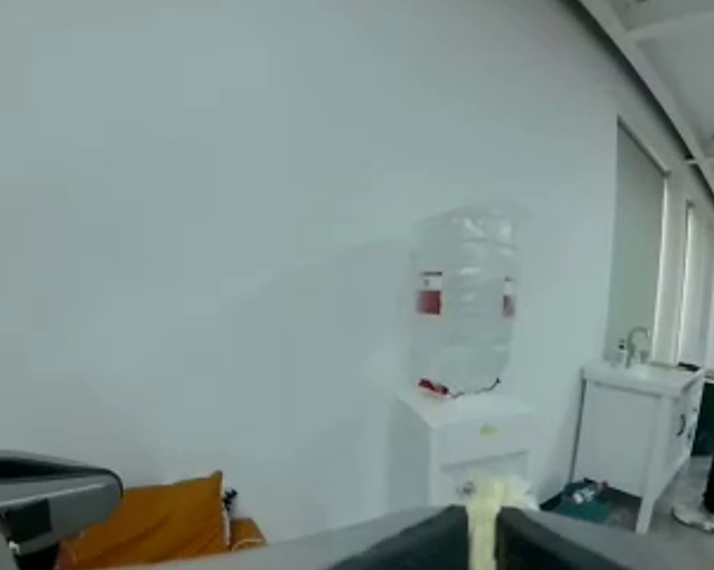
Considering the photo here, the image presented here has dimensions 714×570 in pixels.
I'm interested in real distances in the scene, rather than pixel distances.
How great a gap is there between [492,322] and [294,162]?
2.064ft

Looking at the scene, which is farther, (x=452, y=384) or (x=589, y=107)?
(x=589, y=107)

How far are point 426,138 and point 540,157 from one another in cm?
60.3

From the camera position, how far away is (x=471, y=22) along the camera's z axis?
3.831 ft

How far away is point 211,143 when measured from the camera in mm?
837

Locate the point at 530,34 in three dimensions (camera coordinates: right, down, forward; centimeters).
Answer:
(67.4, -115.8, 132.1)

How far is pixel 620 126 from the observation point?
1.945 metres

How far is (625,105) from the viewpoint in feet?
5.830

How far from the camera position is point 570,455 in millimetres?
1511

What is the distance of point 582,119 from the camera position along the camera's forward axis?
1.509 m

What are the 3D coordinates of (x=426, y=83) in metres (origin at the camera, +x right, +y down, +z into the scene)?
(0.187, -0.653, 1.090)

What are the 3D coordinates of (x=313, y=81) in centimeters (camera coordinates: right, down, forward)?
(-13.9, -53.2, 93.4)

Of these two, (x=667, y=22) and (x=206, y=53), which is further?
(x=667, y=22)

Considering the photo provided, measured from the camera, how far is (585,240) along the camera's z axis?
1521mm

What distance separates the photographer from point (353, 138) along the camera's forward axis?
0.991 m

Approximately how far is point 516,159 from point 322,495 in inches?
53.38

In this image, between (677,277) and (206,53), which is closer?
(206,53)

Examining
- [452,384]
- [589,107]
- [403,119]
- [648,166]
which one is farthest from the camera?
[648,166]

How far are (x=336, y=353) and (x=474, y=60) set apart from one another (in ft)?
3.683

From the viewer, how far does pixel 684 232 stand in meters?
2.616

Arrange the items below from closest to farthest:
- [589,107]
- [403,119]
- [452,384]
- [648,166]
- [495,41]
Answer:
1. [452,384]
2. [403,119]
3. [495,41]
4. [589,107]
5. [648,166]

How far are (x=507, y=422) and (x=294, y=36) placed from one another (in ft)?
3.667

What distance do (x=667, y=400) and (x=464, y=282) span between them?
4.207ft
